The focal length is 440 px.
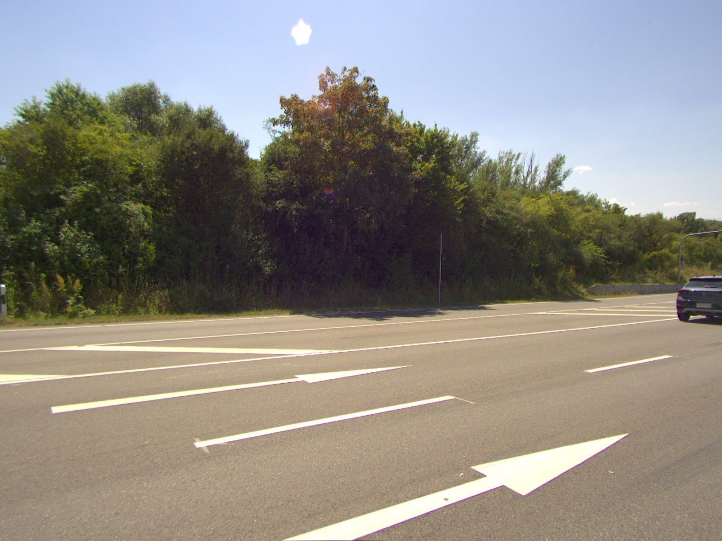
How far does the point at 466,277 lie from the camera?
2752 cm

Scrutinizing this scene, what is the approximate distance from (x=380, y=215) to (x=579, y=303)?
10.3m

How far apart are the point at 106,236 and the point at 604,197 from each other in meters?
62.9

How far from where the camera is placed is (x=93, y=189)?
16024 millimetres

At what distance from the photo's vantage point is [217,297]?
16678 mm

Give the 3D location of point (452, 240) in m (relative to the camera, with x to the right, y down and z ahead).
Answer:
(5.37, -1.74, 26.67)

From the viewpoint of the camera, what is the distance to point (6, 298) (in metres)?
13.0

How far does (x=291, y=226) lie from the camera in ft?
74.5

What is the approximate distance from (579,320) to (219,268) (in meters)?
13.5

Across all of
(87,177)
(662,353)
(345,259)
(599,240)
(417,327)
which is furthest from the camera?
(599,240)

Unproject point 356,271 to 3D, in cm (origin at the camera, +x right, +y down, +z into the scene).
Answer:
(-25, 5, 2325)

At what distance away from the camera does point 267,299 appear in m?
18.3

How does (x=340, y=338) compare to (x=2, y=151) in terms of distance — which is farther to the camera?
(x=2, y=151)

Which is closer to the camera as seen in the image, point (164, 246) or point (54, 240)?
point (54, 240)

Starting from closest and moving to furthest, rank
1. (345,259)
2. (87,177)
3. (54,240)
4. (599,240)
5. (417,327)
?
(417,327), (54,240), (87,177), (345,259), (599,240)

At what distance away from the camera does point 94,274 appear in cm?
1486

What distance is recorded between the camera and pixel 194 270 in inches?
694

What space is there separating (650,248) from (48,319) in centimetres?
5418

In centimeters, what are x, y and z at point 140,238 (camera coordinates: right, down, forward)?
(-803, -112, 1575)

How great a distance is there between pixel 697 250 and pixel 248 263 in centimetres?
7326

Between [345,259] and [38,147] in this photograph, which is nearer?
[38,147]

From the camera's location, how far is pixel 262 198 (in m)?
21.3

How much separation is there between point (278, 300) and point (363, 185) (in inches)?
229
